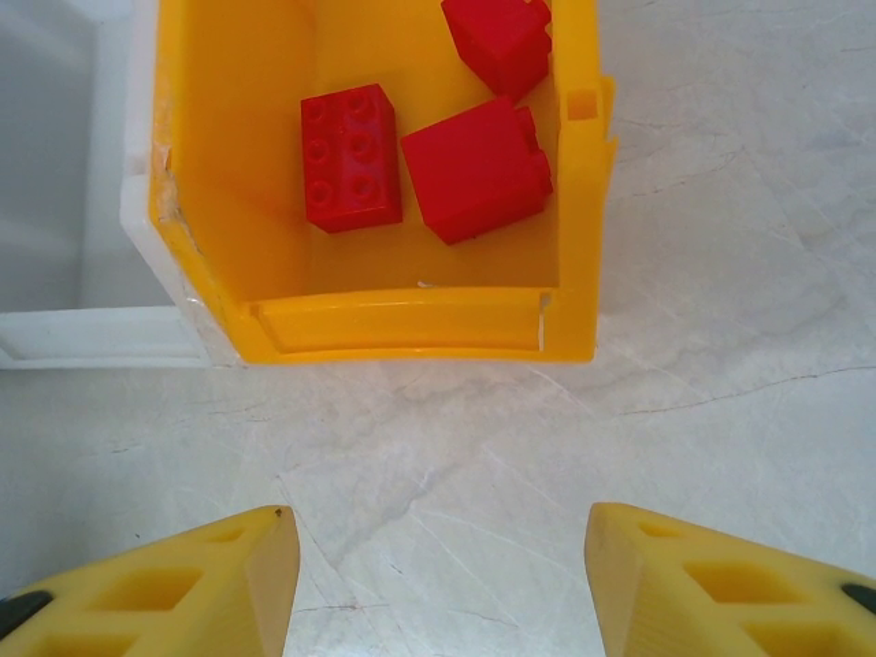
From the viewpoint of this photo, the red lego at (479, 164) is 17.2 cm away.
The approach-axis offset between the TCP and the white container at (62, 188) is 17.6 cm.
Aiming the tool tip at the red lego at (479, 164) without moving forward requires 1.3 cm right and 4.4 cm up.
Measured sideways from the fingers, the position of the white container at (62, 188) is 17.0 cm left.
